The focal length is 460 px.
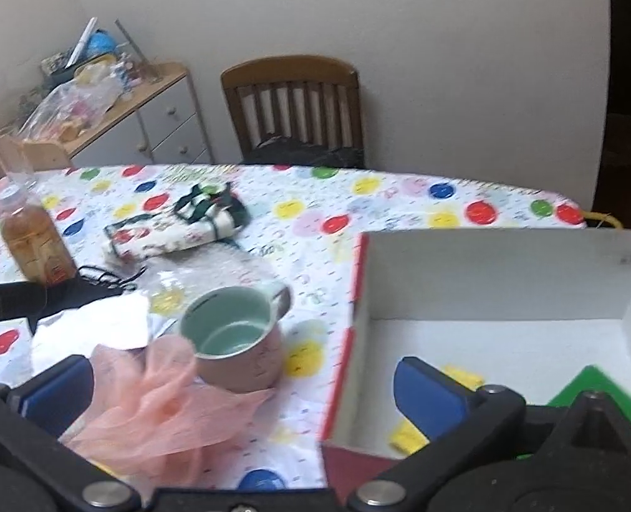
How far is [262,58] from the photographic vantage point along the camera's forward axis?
1.326 meters

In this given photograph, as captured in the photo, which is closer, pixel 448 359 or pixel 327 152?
pixel 448 359

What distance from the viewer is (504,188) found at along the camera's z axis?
0.633 metres

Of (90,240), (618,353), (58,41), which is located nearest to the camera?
(618,353)

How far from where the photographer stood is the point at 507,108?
4.012ft

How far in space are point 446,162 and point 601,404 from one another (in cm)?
139.0

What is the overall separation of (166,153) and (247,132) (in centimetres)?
28.4

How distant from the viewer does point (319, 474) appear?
344mm

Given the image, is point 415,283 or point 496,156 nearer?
point 415,283

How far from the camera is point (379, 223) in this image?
606 millimetres

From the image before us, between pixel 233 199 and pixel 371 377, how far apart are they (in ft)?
1.182

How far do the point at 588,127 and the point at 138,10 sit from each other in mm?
1458

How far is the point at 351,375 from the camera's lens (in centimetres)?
33.1

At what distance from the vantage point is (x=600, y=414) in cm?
7.9

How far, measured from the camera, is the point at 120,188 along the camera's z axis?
31.74 inches

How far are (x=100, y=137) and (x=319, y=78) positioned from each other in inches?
24.68

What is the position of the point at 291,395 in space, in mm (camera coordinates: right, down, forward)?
(-20, 127, 412)

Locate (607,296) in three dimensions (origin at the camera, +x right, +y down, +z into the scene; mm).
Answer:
(297, 40, 400)

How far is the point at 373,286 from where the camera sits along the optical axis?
17.53 inches

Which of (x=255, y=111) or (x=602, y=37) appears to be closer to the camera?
(x=602, y=37)

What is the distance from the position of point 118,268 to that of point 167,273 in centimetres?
12.7

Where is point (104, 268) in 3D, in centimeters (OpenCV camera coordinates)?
(-29.8, 1.8, 61.0)

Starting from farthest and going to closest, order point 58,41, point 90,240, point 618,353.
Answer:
point 58,41, point 90,240, point 618,353
